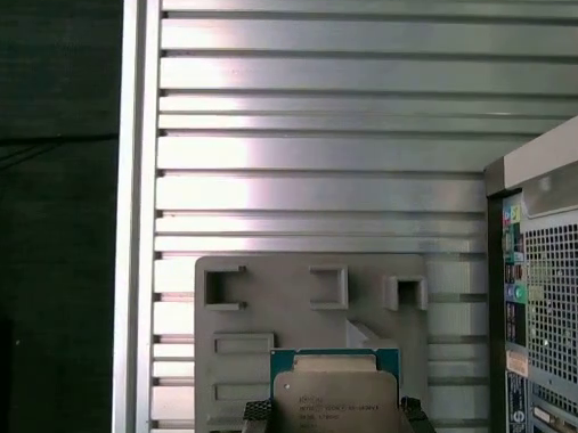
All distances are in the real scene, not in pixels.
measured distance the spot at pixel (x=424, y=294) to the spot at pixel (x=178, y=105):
294 millimetres
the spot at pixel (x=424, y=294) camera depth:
382 millimetres
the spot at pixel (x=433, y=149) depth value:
442 millimetres
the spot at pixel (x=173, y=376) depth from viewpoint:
423 millimetres
